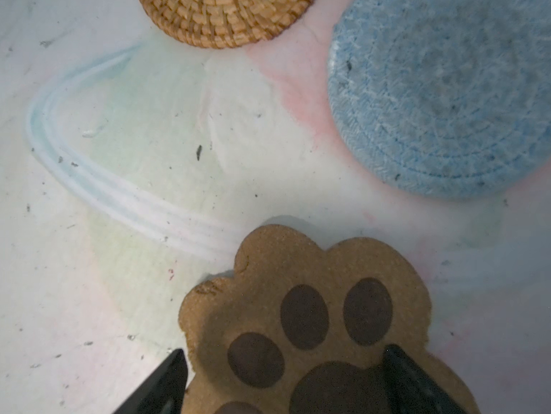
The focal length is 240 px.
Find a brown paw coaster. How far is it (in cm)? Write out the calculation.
Pixel: (291, 328)
Opposite edges: (180, 326), (428, 326)
Size in pixels = 428 - 180 = 248 px
True size: about 10.5 cm
Depth = focal length * true size / size in pixels = 240 * 10.5 / 248 = 10.2 cm
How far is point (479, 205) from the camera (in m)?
0.103
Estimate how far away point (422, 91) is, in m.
0.107
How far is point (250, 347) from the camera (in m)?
0.104
